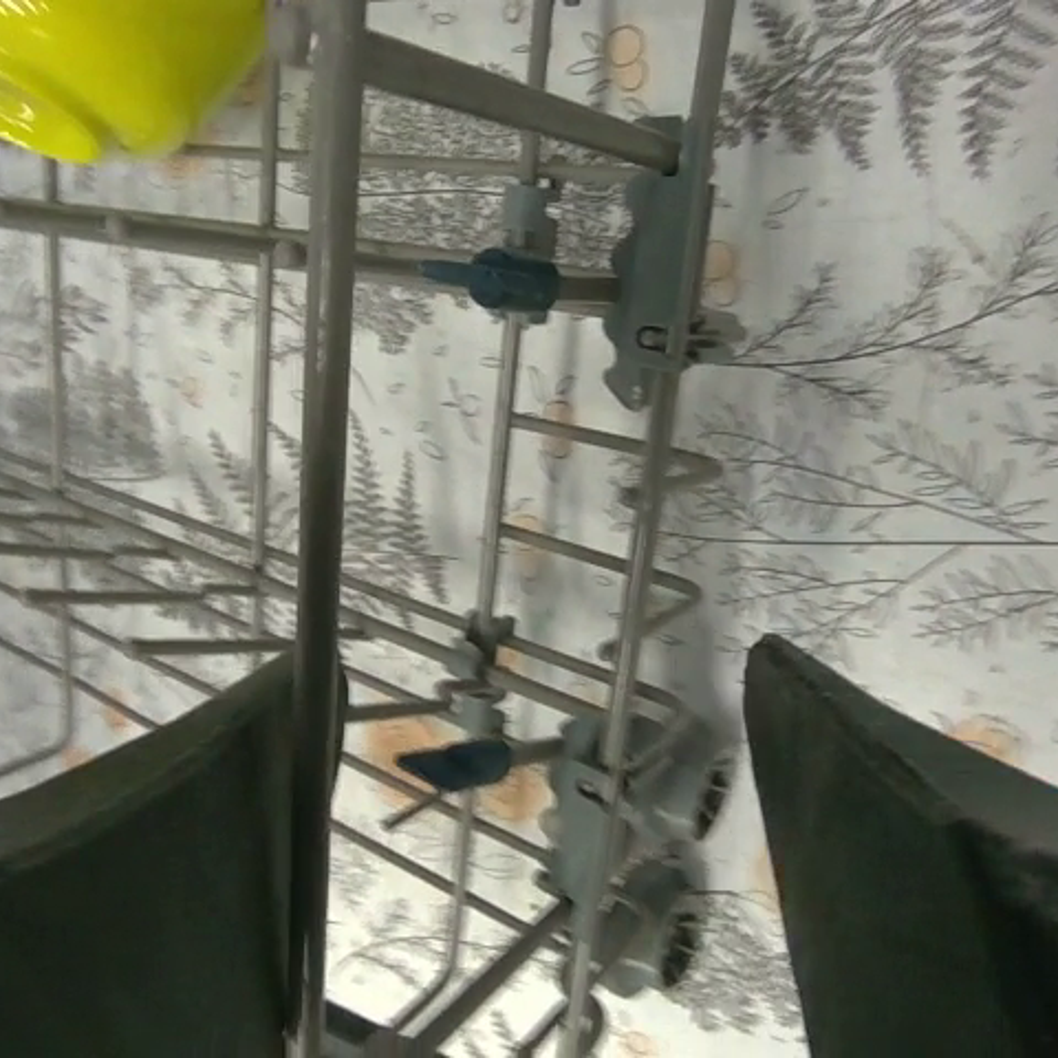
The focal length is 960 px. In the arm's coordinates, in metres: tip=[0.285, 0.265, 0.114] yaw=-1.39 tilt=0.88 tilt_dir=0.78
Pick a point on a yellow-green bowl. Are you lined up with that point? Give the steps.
Yellow-green bowl: pixel (93, 78)
Spot straight below the gripper: (794, 544)
Offset right in the picture: about -0.151 m
Offset up in the picture: about 0.116 m
Picture right, in the arm's axes = (cos(yaw), sin(yaw)) = (cos(-1.39), sin(-1.39)) = (0.180, -0.984)
Picture up, in the arm's axes = (-sin(yaw), cos(yaw)) = (0.984, 0.180)
Move = offset right * picture right + offset up * picture up = -0.151 * (0.180, -0.984) + 0.116 * (0.984, 0.180) = (0.087, 0.169) m
Target = tip + move = (0.285, 0.265) + (0.087, 0.169) = (0.372, 0.434) m
Distance to move = sqrt(0.087^2 + 0.169^2) = 0.190 m
Lined up (within 0.02 m)? 0.190 >= 0.02, so no
